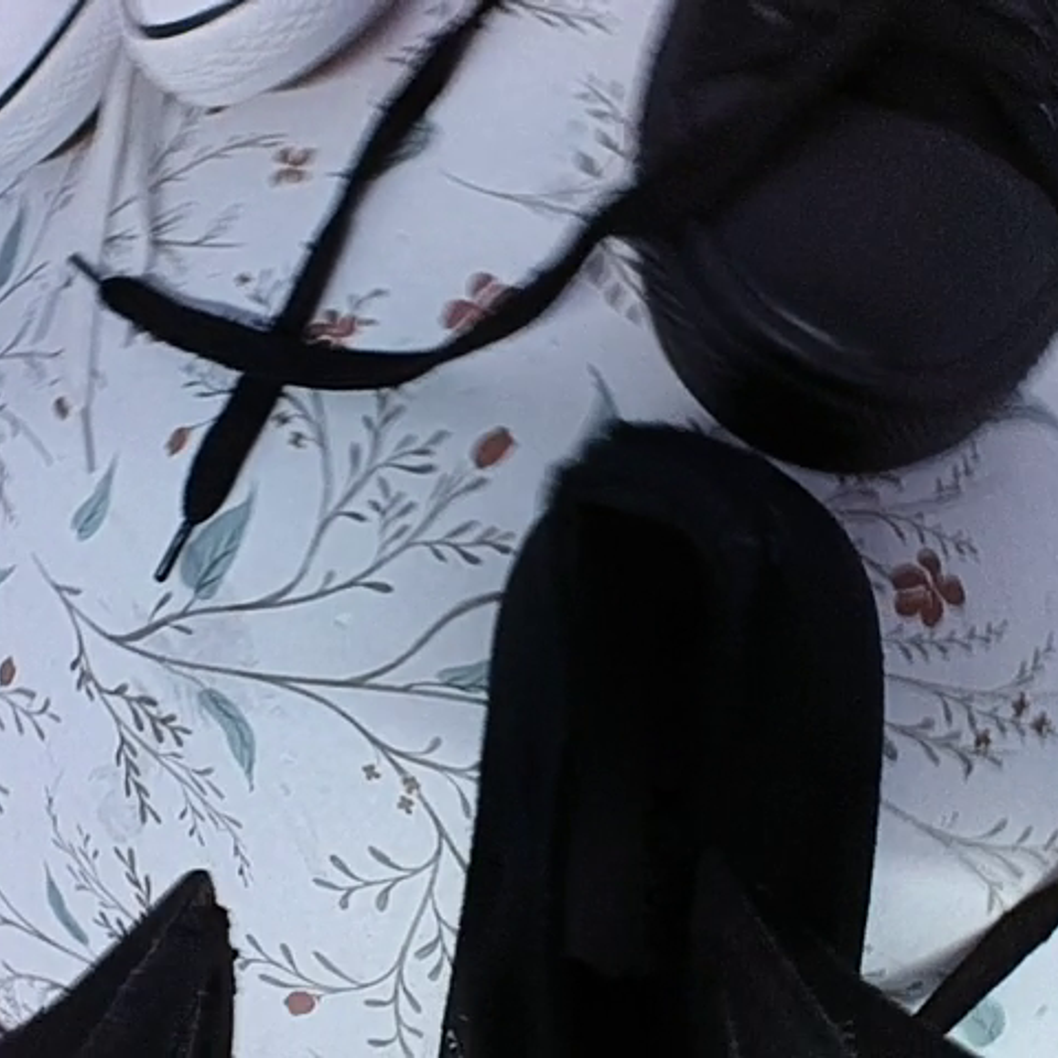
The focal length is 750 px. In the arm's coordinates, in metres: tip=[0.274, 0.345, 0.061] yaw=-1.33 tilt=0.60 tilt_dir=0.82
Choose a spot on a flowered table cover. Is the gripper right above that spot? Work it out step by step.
Flowered table cover: pixel (29, 732)
Where the gripper would land: (466, 902)
Error right in the image ≈ -0.161 m
Error up in the image ≈ -0.003 m
Image right, in the arm's axes = (cos(yaw), sin(yaw)) = (cos(-1.33), sin(-1.33)) = (0.238, -0.971)
Image up, in the arm's axes = (-sin(yaw), cos(yaw)) = (0.971, 0.238)
Move = error right · image right + error up · image up = -0.161 · (0.238, -0.971) + (-0.003) · (0.971, 0.238) = (-0.041, 0.156) m
Target = tip + move = (0.274, 0.345) + (-0.041, 0.156) = (0.233, 0.501) m
Length of the move = √((-0.041)² + 0.156²) = 0.161 m
Lined up (within 0.02 m)? 0.161 ≥ 0.02, so no
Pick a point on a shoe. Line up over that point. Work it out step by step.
Shoe: pixel (34, 60)
Where the gripper would land: (466, 902)
Error right in the image ≈ -0.133 m
Error up in the image ≈ 0.193 m
Image right, in the arm's axes = (cos(yaw), sin(yaw)) = (cos(-1.33), sin(-1.33)) = (0.238, -0.971)
Image up, in the arm's axes = (-sin(yaw), cos(yaw)) = (0.971, 0.238)
Move = error right · image right + error up · image up = -0.133 · (0.238, -0.971) + 0.193 · (0.971, 0.238) = (0.156, 0.175) m
Target = tip + move = (0.274, 0.345) + (0.156, 0.175) = (0.430, 0.520) m
Length of the move = √(0.156² + 0.175²) = 0.234 m
Lined up before moving (within 0.02 m)? 0.234 ≥ 0.02, so no
